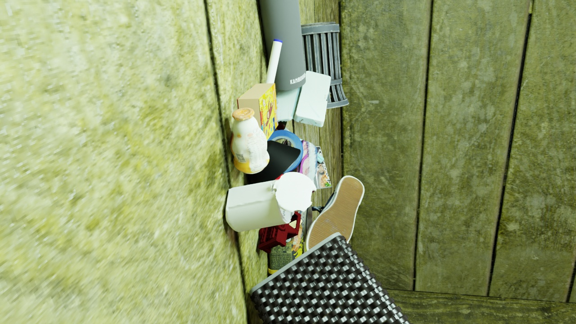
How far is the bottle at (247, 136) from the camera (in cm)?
69.3
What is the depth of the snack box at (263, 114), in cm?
79.9
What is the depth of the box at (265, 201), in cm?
67.4
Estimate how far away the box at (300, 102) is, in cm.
95.7
